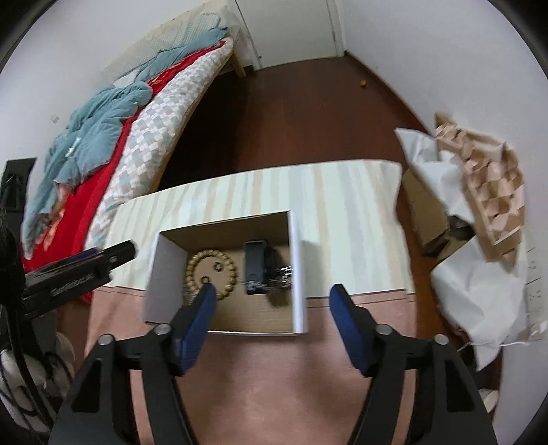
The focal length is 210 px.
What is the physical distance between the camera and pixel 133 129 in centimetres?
55.2

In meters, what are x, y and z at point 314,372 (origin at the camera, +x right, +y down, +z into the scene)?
(0.046, 0.153, 0.190)

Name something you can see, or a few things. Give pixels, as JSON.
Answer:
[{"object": "bead bracelet", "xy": [210, 270]}]

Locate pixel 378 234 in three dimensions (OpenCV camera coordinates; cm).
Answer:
(13.4, 0.3, 24.1)

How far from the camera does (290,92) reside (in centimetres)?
125.3

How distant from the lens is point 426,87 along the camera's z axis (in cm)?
59.4

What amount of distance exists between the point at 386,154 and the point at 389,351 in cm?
99.2

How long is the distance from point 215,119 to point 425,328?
1640mm

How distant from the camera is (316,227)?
0.268 metres

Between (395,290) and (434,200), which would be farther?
(434,200)

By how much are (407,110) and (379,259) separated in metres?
1.140

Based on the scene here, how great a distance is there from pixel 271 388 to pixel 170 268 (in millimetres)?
197

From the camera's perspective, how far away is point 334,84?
120.2 cm

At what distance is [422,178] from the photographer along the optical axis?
512 mm

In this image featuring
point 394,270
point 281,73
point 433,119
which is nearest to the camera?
point 394,270

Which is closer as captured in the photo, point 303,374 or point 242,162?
point 303,374

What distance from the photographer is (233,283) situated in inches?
10.26

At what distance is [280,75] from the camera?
1448 mm
